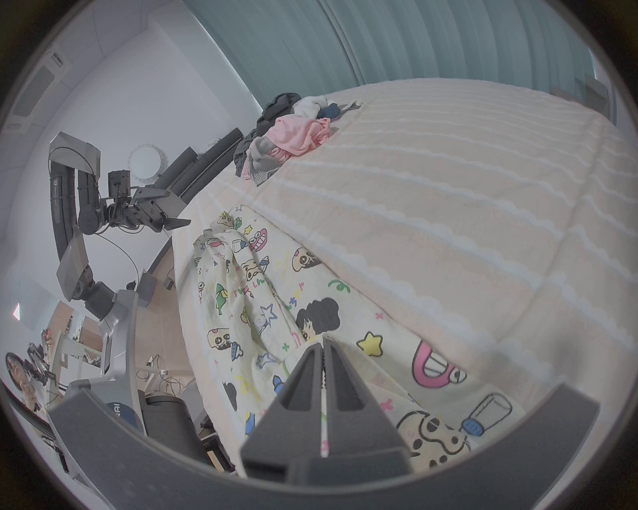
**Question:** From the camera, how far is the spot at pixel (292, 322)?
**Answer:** It's 176 mm away.

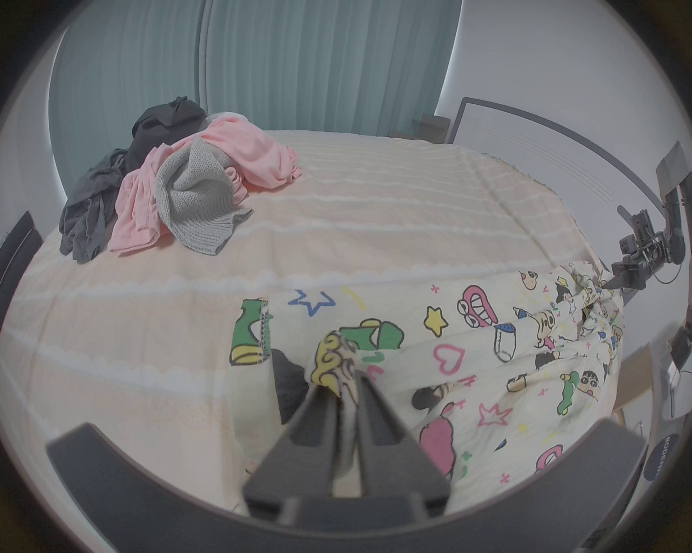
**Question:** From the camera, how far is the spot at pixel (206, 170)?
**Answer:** It's 144 mm away.

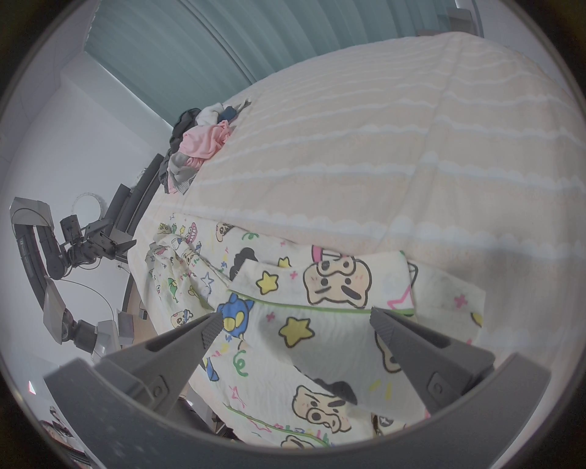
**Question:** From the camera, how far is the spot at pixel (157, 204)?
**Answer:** It's 637 mm away.

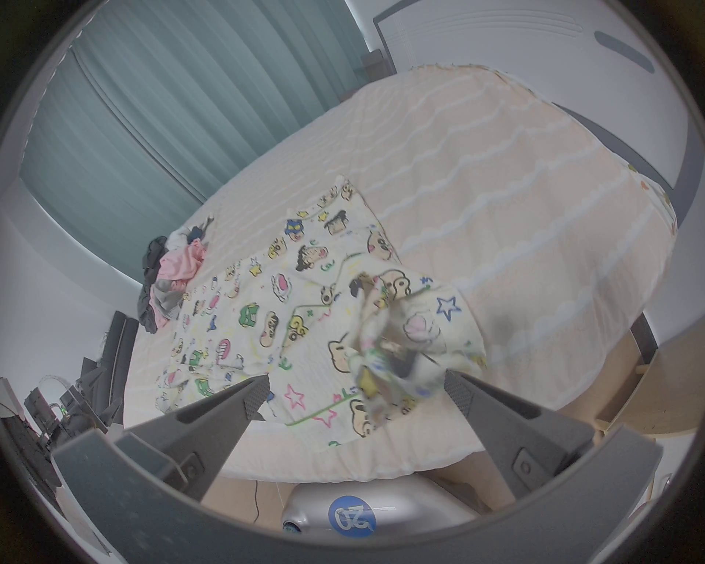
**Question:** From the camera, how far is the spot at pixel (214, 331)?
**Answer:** It's 308 mm away.

